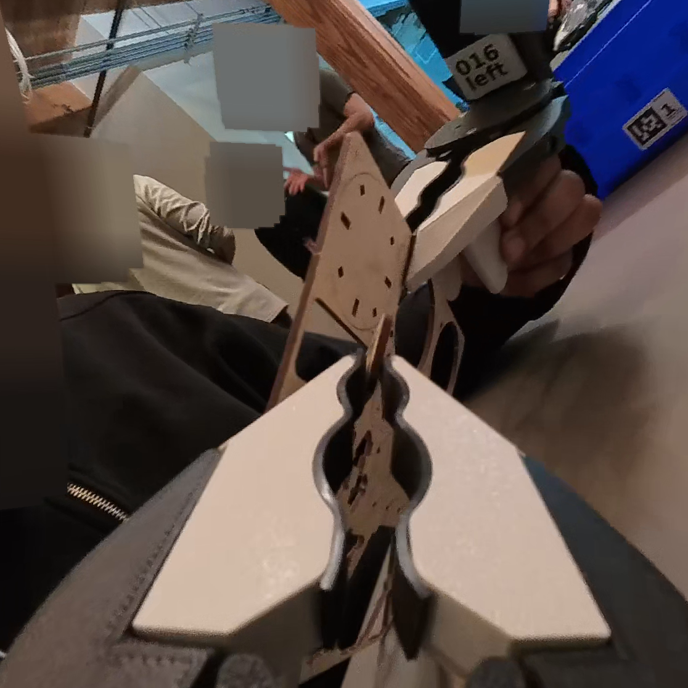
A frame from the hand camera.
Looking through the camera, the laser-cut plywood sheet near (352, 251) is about 17.2 cm away.
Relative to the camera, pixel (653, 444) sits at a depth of 20.9 cm.
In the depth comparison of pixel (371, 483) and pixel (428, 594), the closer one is pixel (428, 594).
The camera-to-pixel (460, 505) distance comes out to 7.9 cm.
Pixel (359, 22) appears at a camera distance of 185.3 cm.
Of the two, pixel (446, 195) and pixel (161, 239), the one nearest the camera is pixel (446, 195).
